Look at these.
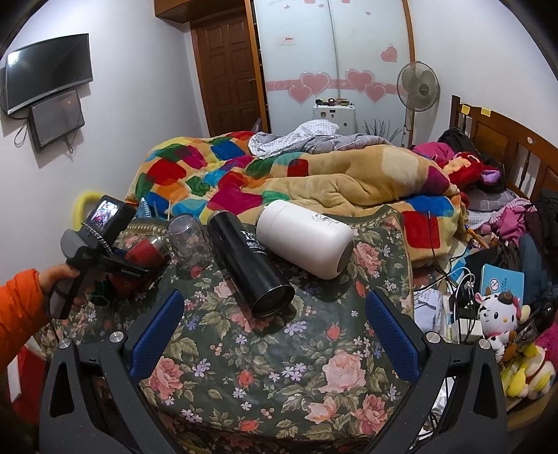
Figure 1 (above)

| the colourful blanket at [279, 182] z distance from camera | 72.7 cm |
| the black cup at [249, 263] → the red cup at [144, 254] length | 20.9 cm |
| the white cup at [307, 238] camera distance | 28.1 cm |
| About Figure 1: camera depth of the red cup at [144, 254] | 33.8 cm |
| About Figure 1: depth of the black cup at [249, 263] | 27.7 cm |
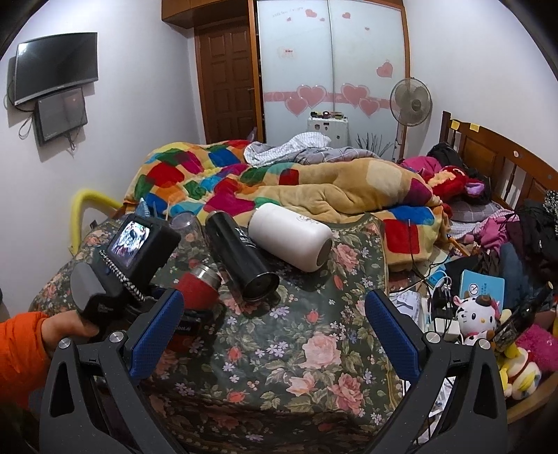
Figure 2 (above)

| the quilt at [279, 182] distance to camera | 84.2 cm |
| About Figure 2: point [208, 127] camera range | 271.1 cm |
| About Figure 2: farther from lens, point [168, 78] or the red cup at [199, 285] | point [168, 78] |
